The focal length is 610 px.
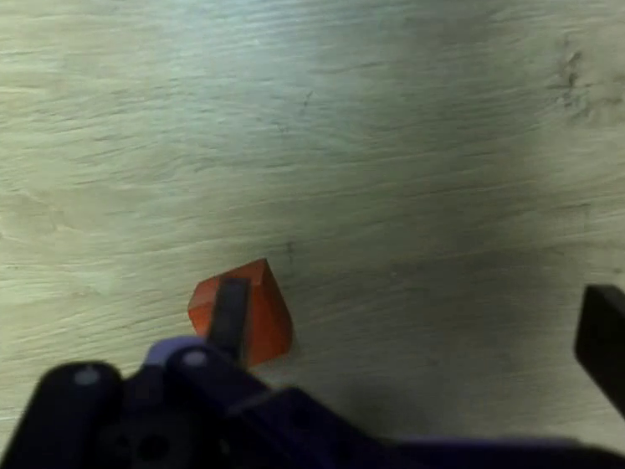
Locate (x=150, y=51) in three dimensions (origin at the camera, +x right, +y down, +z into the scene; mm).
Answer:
(-79, -89, 296)

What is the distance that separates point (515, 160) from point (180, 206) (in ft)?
0.564

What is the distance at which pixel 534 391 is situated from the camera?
0.346 metres

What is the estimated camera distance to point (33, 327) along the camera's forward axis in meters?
0.330

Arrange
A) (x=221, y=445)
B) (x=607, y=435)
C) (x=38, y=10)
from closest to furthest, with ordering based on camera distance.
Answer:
(x=221, y=445) → (x=38, y=10) → (x=607, y=435)

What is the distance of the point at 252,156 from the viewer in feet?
1.017

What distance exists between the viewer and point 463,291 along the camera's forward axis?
33.1 centimetres

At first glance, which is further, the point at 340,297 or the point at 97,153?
the point at 340,297

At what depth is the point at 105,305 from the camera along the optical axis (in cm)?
32.8

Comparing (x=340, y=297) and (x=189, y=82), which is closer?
(x=189, y=82)

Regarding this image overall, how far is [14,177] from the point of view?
0.310 m

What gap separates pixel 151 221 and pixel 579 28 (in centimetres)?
23.0

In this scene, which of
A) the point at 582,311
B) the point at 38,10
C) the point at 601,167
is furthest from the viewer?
the point at 601,167

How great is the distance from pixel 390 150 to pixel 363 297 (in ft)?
0.261

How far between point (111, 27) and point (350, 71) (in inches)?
4.61

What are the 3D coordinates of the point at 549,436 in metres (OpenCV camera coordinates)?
(0.134, 0.115, 0.353)

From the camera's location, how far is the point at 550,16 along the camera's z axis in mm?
297

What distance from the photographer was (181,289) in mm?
327

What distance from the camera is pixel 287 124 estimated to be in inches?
12.06

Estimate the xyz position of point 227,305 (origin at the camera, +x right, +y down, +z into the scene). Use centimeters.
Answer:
(-1.9, 1.6, 13.8)

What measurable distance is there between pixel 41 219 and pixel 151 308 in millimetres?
74

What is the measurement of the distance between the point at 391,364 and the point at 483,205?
0.326 ft

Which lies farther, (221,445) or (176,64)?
(176,64)
